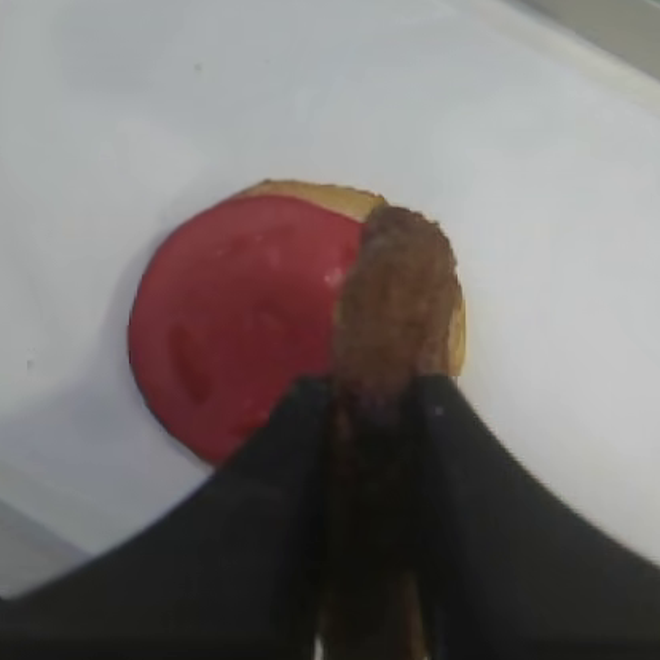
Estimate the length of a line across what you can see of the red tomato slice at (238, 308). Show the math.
Physical size ≈ 8.3 cm
Opposite edges: (189, 448), (284, 181)
Apparent size = sqrt((284 - 189)^2 + (448 - 181)^2) = 283 px
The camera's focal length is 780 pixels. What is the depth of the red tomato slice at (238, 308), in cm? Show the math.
Distance = focal length * physical size / apparent size = 780 * 8.3 / 283 = 22.9 cm
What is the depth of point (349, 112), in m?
0.263
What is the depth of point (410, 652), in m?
0.117
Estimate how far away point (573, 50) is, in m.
0.273
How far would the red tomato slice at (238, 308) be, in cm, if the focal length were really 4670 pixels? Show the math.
Distance = focal length * physical size / apparent size = 4670 * 8.3 / 283 = 137.0 cm
